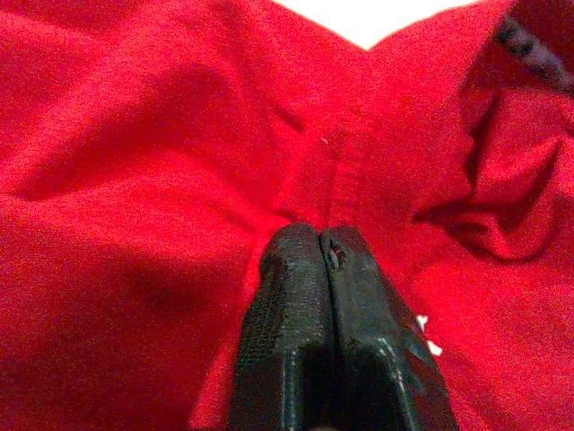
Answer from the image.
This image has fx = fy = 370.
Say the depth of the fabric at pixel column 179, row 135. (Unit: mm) Maybe 97 millimeters.
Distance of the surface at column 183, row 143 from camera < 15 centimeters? yes
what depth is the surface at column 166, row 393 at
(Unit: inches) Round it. Approximately 3 inches.
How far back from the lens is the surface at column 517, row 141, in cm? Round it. Estimated at 11 centimeters.
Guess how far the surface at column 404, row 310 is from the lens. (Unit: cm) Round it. 6 centimeters from the camera.
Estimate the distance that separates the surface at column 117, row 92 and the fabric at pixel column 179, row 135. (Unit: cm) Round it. 2 centimeters
